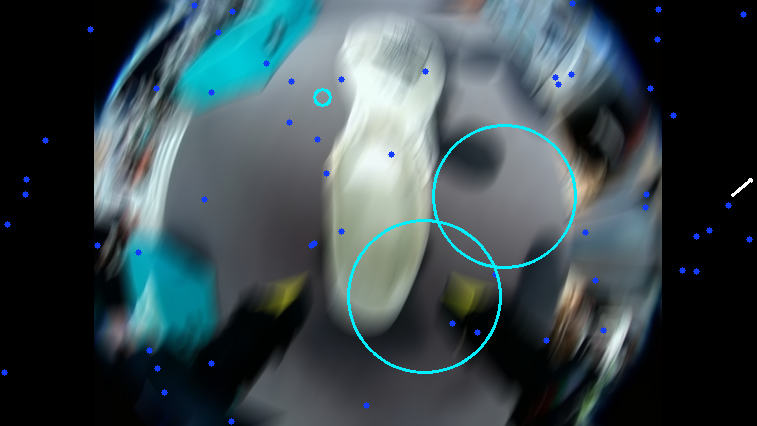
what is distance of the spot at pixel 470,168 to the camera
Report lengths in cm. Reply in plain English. 23.1 centimeters from the camera.
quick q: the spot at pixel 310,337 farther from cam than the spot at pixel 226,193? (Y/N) N
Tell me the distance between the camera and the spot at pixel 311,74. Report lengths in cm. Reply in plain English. It's 27.0 centimeters away.
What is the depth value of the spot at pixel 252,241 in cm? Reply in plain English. Somewhere near 23.2 centimeters.
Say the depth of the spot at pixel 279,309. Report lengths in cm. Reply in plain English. I'd estimate 6.9 centimeters.
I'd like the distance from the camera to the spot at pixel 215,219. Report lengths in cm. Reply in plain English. About 24.0 centimeters from the camera.
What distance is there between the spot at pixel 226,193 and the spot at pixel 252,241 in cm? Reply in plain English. Around 10.8 centimeters.
